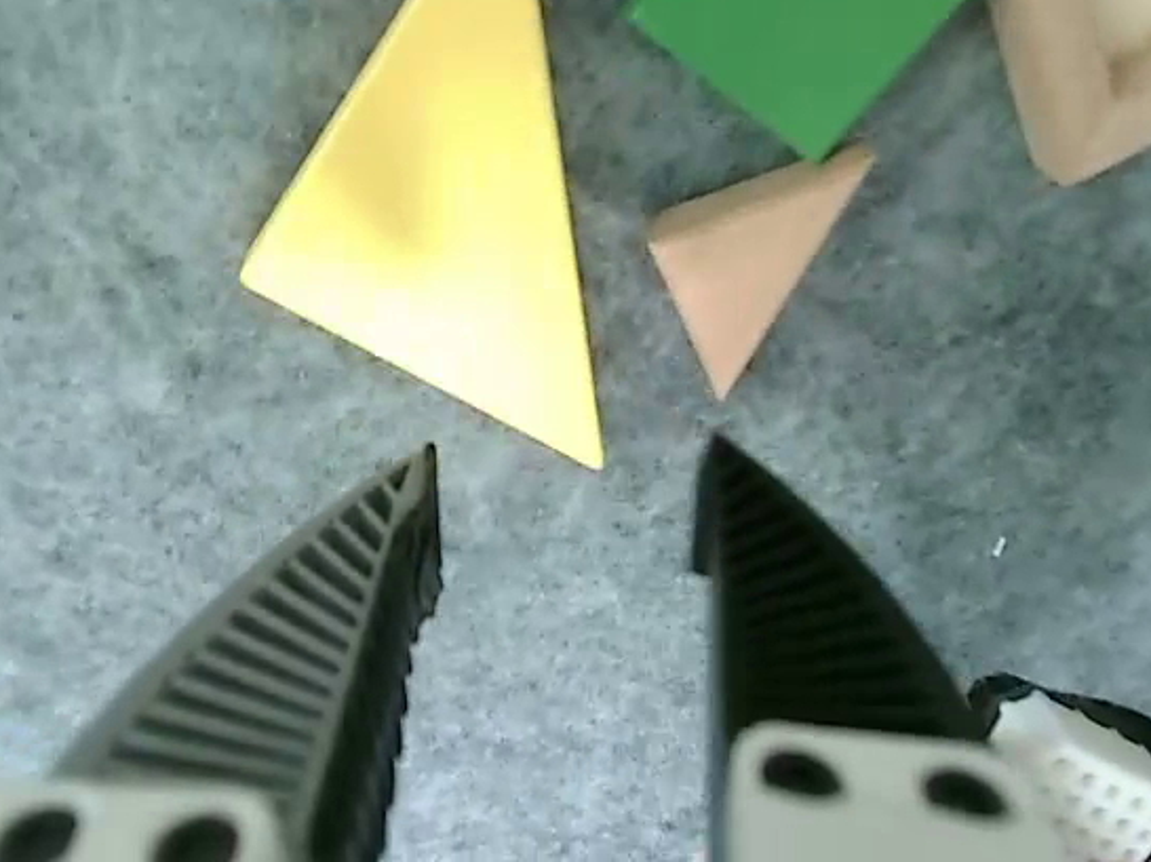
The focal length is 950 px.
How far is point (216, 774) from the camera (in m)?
0.077
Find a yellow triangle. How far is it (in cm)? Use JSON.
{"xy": [450, 222], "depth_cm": 14.1}
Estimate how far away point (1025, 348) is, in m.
0.173
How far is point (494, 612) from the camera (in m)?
0.190
